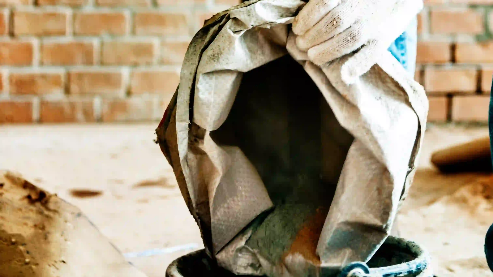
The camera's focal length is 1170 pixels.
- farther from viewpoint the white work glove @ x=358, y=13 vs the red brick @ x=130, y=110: red brick
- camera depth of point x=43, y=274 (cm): 192.4
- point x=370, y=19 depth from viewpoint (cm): 144.7
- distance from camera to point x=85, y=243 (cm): 203.0
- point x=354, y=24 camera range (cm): 143.3
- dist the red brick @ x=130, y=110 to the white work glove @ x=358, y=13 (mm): 2707
